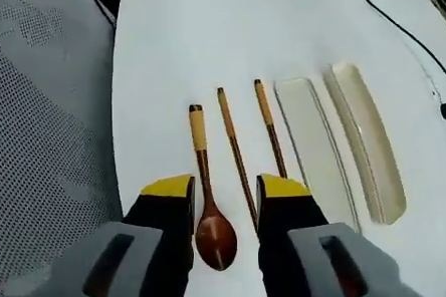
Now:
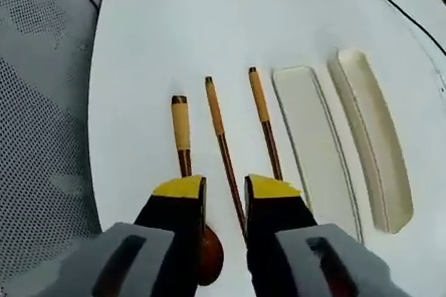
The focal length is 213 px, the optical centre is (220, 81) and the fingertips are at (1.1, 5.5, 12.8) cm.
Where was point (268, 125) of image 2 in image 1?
[272, 129]
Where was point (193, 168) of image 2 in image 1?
[209, 167]
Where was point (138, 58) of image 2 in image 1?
[155, 72]
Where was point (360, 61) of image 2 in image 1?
[352, 75]
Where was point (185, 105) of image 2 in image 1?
[200, 113]
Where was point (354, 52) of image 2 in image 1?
[347, 66]
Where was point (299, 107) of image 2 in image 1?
[299, 114]
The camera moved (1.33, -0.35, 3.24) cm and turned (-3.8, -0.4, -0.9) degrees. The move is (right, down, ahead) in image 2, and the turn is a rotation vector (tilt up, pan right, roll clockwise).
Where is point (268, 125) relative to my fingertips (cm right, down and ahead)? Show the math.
Match in image 1: (272, 129)
Lens distortion: too large to triangulate
Estimated depth ≈ 20.4 cm
Right of the camera ≈ 4.7 cm
Down from the camera ≈ 4.4 cm
From the fingertips = (right, down, depth) - fingertips = (4.7, 4.4, 20.4) - (1.1, 5.5, 12.8) = (3.6, -1.1, 7.6) cm
Between the fingers? no
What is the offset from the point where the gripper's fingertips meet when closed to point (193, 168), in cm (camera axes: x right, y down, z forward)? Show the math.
Match in image 1: (209, 167)
Lens distortion: small
Without the rotation = (209, 167) rotated by (3.8, 0.4, 0.9) degrees = (210, 151)
Shift in x = 210 - 193 = 17 px
Pixels from centre = 210 - 220 = -10 px
Depth = (focal length * move right - pixels from centre * move ahead) / shift = (213 * 1.33 - (-10) * 3.24) / 17 = (283.29 - (-32.4)) / 17 = 315.69 / 17 = 18.6 cm
Right of the camera ≈ -2.6 cm
Down from the camera ≈ 8.0 cm
From the fingertips = (right, down, depth) - fingertips = (-2.6, 8.0, 18.6) - (1.1, 5.5, 12.8) = (-3.7, 2.5, 5.8) cm
Between the fingers? no
